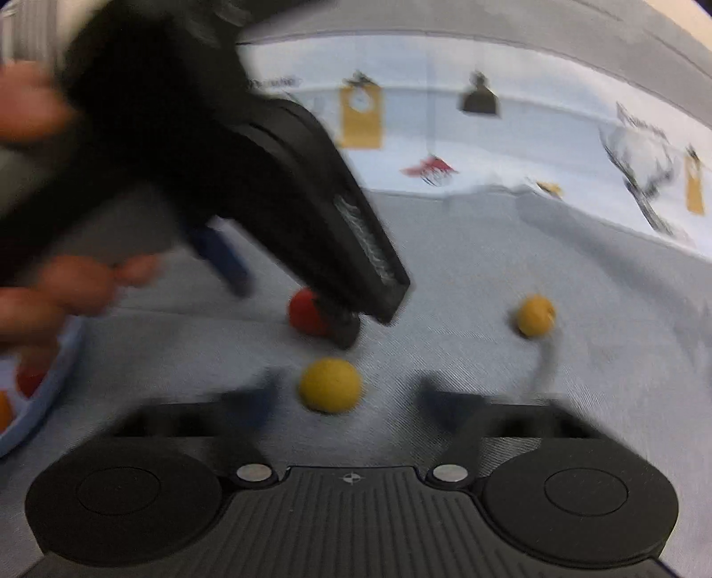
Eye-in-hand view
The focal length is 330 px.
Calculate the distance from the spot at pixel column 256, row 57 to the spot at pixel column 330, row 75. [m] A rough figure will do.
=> about 0.12 metres
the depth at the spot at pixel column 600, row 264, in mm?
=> about 233 millimetres
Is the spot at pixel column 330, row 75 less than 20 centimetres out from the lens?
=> no
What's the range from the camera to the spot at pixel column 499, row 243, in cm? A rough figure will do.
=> about 25 centimetres
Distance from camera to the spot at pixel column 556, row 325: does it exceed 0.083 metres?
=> yes
